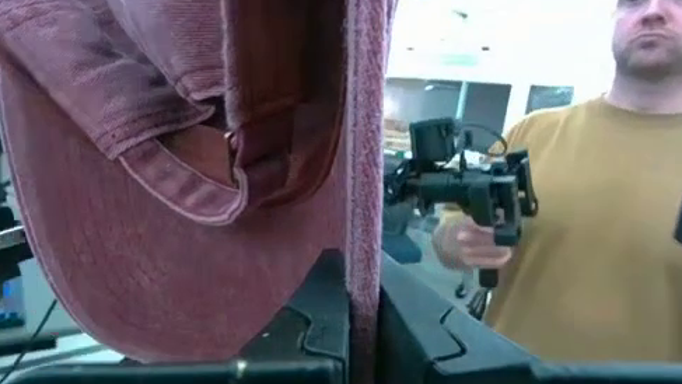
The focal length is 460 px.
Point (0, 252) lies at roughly 25.9 centimeters from the camera.
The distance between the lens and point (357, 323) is 8.2 centimeters.
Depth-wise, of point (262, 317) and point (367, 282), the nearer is point (367, 282).
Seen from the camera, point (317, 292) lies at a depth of 8.1 centimeters.
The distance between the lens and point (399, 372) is 7.3 centimeters.
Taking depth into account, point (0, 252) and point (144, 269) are 15.8 centimeters apart.
